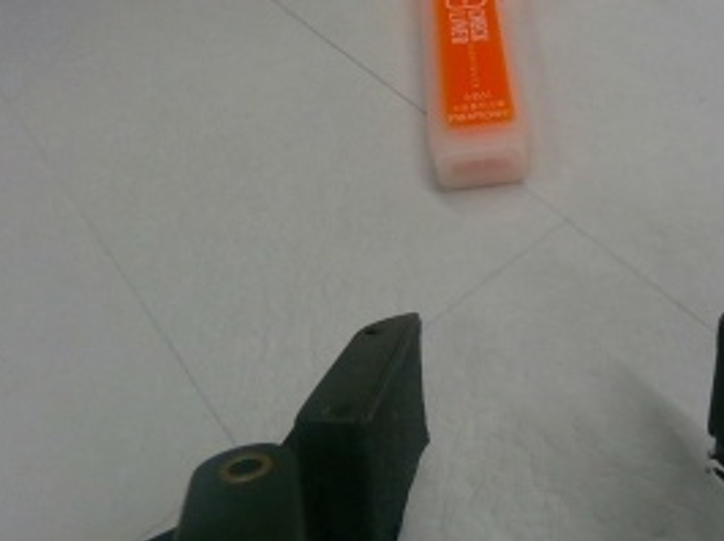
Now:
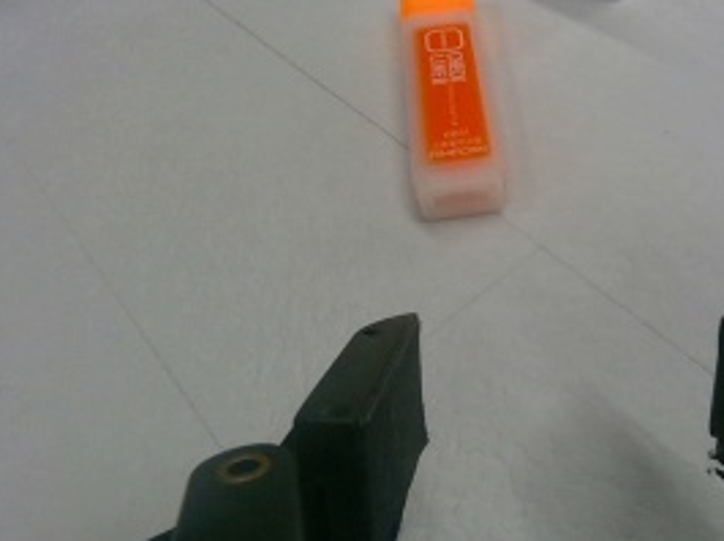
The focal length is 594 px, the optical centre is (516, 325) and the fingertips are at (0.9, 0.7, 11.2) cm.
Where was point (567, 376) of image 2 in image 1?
[594, 359]
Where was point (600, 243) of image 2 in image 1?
[629, 216]
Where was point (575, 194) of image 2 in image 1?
[603, 164]
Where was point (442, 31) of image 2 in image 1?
out of view
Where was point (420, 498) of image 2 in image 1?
[435, 487]
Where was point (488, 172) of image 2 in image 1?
[510, 139]
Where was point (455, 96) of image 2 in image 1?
[477, 56]
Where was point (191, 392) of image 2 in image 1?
[193, 368]
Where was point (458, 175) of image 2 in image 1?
[478, 141]
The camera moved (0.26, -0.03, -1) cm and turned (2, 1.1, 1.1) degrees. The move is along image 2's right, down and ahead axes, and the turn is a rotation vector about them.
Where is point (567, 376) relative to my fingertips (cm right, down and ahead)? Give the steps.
In image 1: (594, 359)
Lens distortion: small
With the camera's turn undone = (594, 359) rotated by (-2, -1.1, -1.1) degrees = (583, 378)
Shift in x = 583 - 567 = 16 px
Pixels from centre = 583 - 516 = 67 px
Depth = (focal length * move right - pixels from centre * move ahead) / shift = (594 * 0.26 - 67 * (-1)) / 16 = (154.44 - (-67)) / 16 = 221.44 / 16 = 13.8 cm
Right of the camera = (x - centre x) * depth / focal length = (567 - 516) * 13.8 / 594 = 1.2 cm
Down from the camera = (y - centre y) * depth / focal length = (376 - 325) * 13.8 / 594 = 1.2 cm
Offset = (right, down, depth) - fingertips = (1.2, 1.2, 13.8) - (0.9, 0.7, 11.2) = (0.3, 0.5, 2.6) cm
Would the fingertips close on that exact spot? no
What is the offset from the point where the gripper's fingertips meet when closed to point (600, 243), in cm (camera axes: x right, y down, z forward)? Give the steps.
In image 1: (629, 216)
Lens distortion: small
With the camera's turn undone = (629, 216) rotated by (-2, -1.1, -1.1) degrees = (615, 236)
Shift in x = 615 - 600 = 15 px
Pixels from centre = 615 - 516 = 99 px
Depth = (focal length * move right - pixels from centre * move ahead) / shift = (594 * 0.26 - 99 * (-1)) / 15 = (154.44 - (-99)) / 15 = 253.44 / 15 = 16.9 cm
Right of the camera = (x - centre x) * depth / focal length = (600 - 516) * 16.9 / 594 = 2.4 cm
Down from the camera = (y - centre y) * depth / focal length = (243 - 325) * 16.9 / 594 = -2.3 cm
Offset = (right, down, depth) - fingertips = (2.4, -2.3, 16.9) - (0.9, 0.7, 11.2) = (1.5, -3.0, 5.7) cm
Would the fingertips close on that exact spot? no
